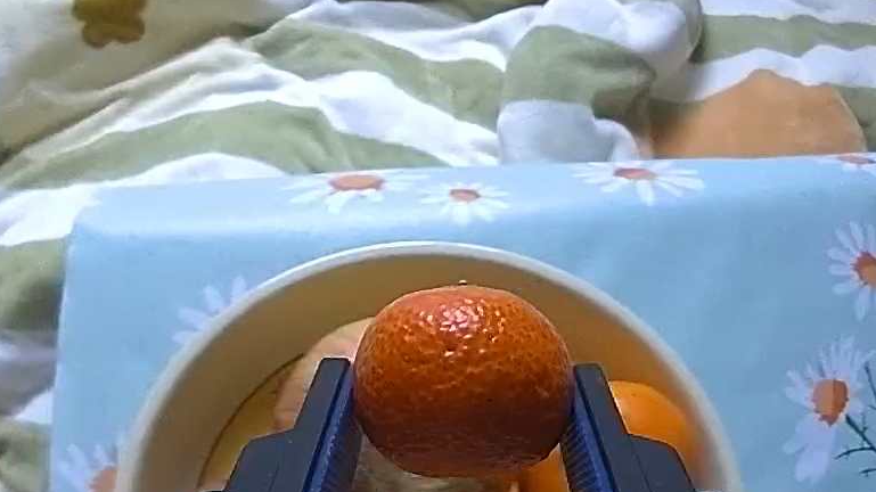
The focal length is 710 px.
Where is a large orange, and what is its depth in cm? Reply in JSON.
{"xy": [464, 386], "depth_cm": 9.9}
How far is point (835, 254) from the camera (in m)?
0.303
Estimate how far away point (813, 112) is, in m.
0.552
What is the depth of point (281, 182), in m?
0.308
